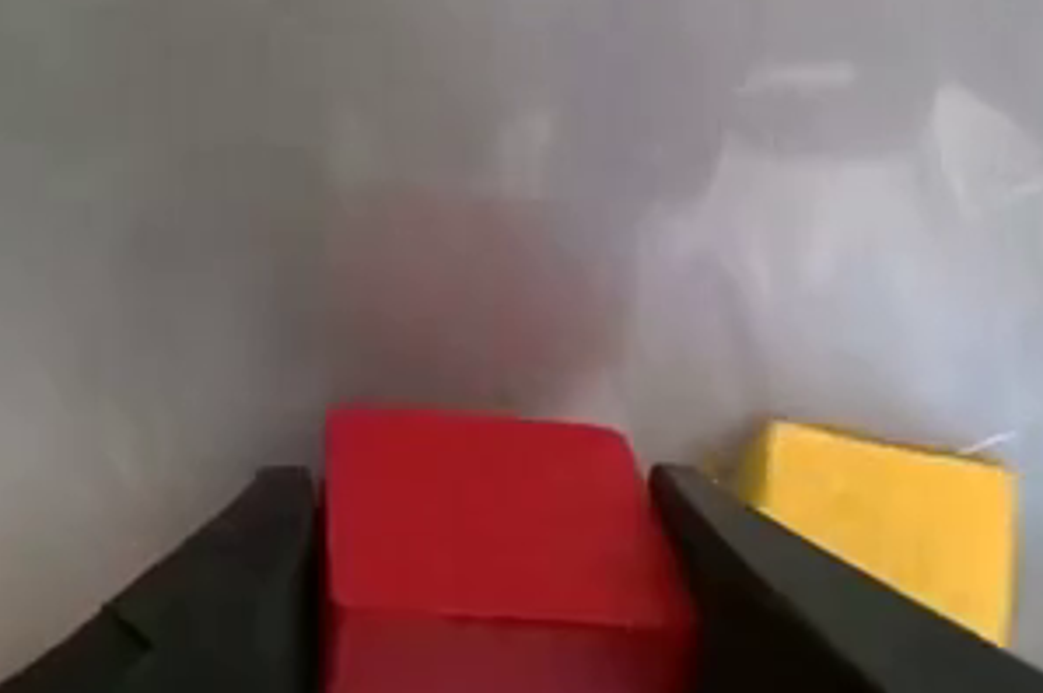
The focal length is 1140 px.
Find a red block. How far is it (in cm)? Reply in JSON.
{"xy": [509, 610], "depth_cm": 8.6}
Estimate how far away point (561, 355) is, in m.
0.12
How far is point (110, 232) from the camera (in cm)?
11.7
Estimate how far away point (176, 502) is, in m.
0.14
